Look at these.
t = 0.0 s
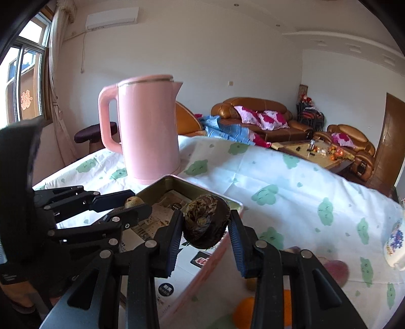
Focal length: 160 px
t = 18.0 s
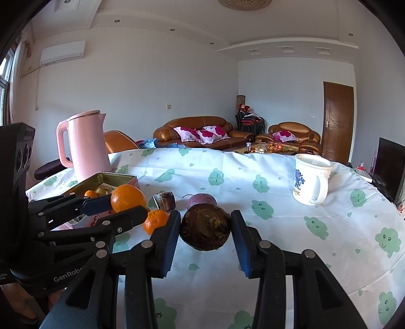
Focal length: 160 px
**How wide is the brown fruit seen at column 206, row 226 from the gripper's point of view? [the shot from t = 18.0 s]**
That'd be about 3.7 centimeters.

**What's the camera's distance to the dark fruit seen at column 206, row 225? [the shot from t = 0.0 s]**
Close to 9.8 centimeters.

